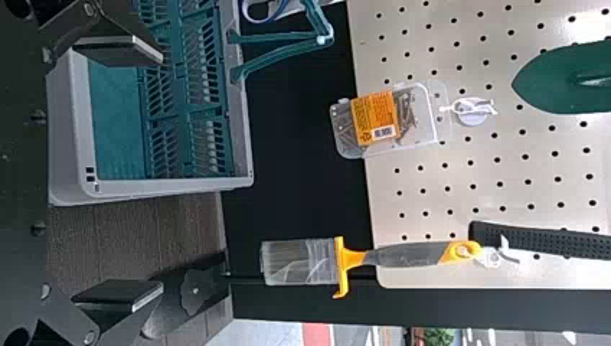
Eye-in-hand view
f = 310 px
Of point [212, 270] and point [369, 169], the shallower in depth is point [369, 169].
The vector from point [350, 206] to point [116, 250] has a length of 32 centimeters.
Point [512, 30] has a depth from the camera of 38 centimeters.
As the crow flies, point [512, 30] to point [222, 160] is 39 centimeters.
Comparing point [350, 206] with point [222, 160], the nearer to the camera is point [222, 160].
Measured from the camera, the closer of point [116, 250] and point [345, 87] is point [116, 250].
